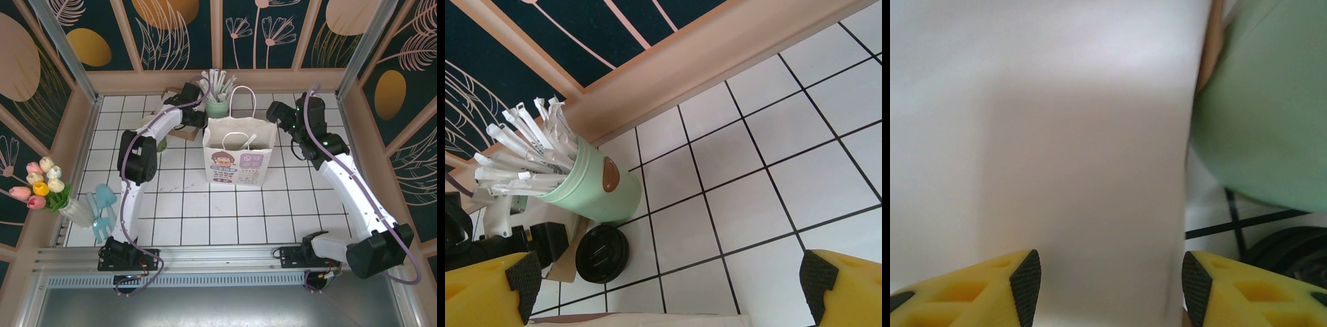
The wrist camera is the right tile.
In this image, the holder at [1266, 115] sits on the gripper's right.
